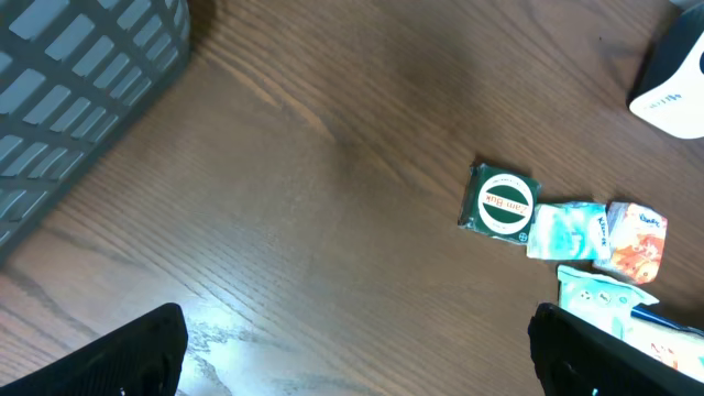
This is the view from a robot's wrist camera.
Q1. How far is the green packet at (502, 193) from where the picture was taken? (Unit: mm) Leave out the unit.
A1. 330

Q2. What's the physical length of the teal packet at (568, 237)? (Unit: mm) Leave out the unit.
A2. 76

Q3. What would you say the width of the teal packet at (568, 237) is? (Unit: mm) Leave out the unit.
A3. 53

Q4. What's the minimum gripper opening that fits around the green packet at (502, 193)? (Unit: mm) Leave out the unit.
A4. 64

